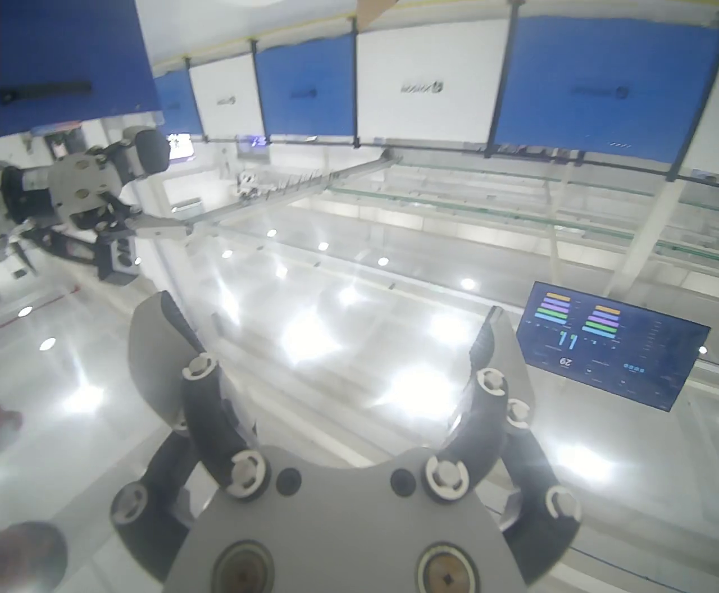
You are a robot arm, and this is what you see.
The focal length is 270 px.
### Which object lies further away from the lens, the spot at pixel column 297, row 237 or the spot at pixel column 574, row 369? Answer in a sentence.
The spot at pixel column 297, row 237 lies farther out.

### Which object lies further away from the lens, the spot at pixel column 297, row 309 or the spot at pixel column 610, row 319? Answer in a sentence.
The spot at pixel column 297, row 309 lies farther out.

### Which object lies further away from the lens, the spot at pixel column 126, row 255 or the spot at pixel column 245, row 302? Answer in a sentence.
The spot at pixel column 245, row 302 lies farther out.

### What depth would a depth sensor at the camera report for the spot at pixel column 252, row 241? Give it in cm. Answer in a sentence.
That's 639cm.

